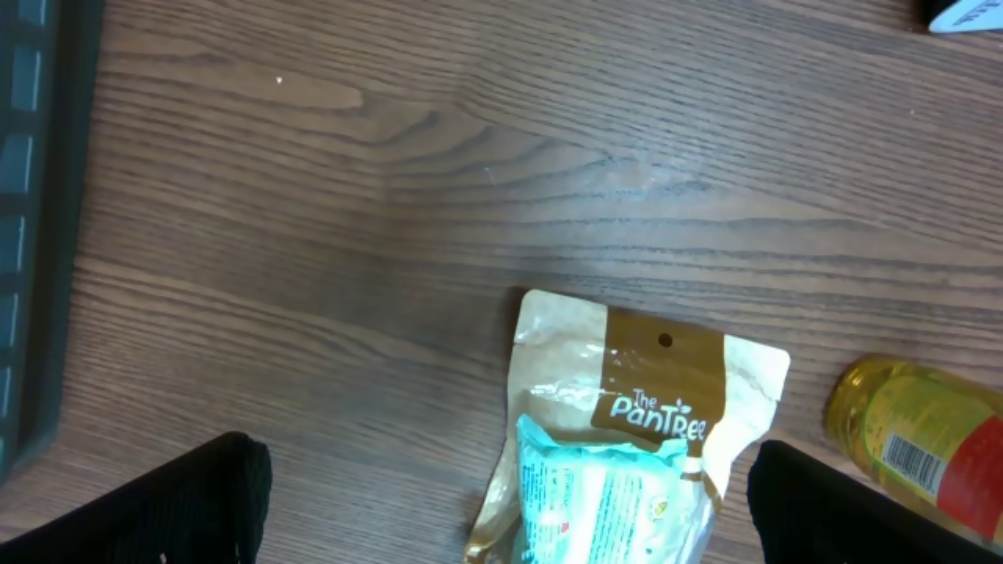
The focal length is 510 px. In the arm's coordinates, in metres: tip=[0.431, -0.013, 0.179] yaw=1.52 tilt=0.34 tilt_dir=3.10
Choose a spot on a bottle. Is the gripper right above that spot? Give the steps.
Bottle: pixel (914, 420)
Going straight down, the gripper lands at: (502, 304)
Gap right in the picture ~ 0.187 m
Gap up in the picture ~ -0.043 m
Picture right, in the arm's axes = (cos(yaw), sin(yaw)) = (cos(1.52), sin(1.52)) = (0.051, 0.999)
Picture up, in the arm's axes = (-sin(yaw), cos(yaw)) = (-0.999, 0.051)
Move = gap right * picture right + gap up * picture up = 0.187 * (0.051, 0.999) + (-0.043) * (-0.999, 0.051) = (0.052, 0.185) m
New position = tip + move = (0.431, -0.013) + (0.052, 0.185) = (0.483, 0.172) m
Distance to move = sqrt(0.052**2 + 0.185**2) = 0.192 m
Lined up (within 0.02 m)? 0.192 >= 0.02, so no
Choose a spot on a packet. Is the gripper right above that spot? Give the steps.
Packet: pixel (624, 376)
Going straight down, the gripper lands at: (502, 304)
Gap right in the picture ~ 0.059 m
Gap up in the picture ~ -0.028 m
Picture right, in the arm's axes = (cos(yaw), sin(yaw)) = (cos(1.52), sin(1.52)) = (0.051, 0.999)
Picture up, in the arm's axes = (-sin(yaw), cos(yaw)) = (-0.999, 0.051)
Move = gap right * picture right + gap up * picture up = 0.059 * (0.051, 0.999) + (-0.028) * (-0.999, 0.051) = (0.031, 0.058) m
New position = tip + move = (0.431, -0.013) + (0.031, 0.058) = (0.462, 0.045) m
Distance to move = sqrt(0.031**2 + 0.058**2) = 0.066 m
Lined up (within 0.02 m)? 0.066 >= 0.02, so no
